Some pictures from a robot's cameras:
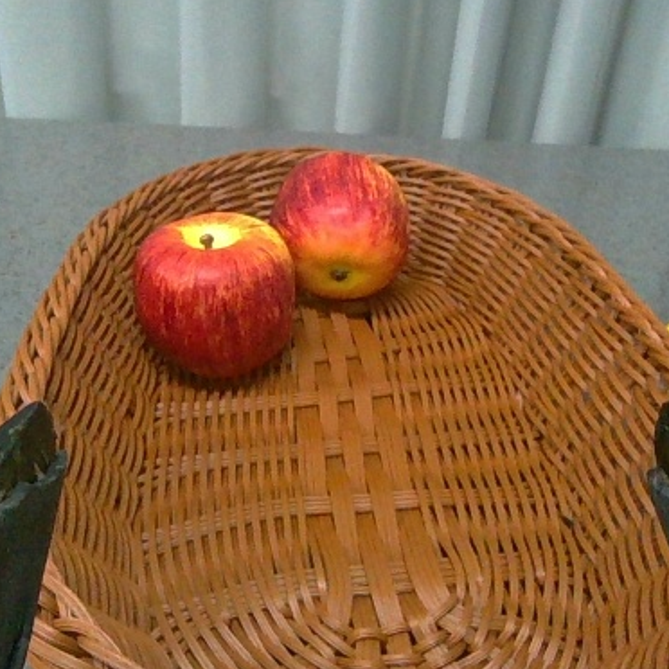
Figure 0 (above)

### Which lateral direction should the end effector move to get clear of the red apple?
right

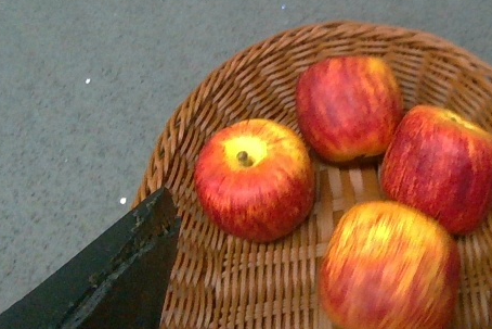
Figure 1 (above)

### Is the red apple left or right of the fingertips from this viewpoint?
right

